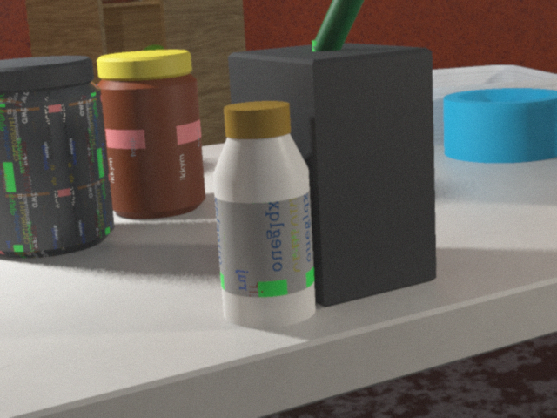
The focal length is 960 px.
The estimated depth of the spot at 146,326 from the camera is 45.4 cm.
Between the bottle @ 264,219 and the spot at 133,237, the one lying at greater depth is the spot at 133,237.
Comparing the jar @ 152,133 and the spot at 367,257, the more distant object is the jar @ 152,133.
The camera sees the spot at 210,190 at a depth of 73.7 cm.
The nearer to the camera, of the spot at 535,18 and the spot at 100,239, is the spot at 100,239.
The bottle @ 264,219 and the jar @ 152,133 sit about 23.0 cm from each other.
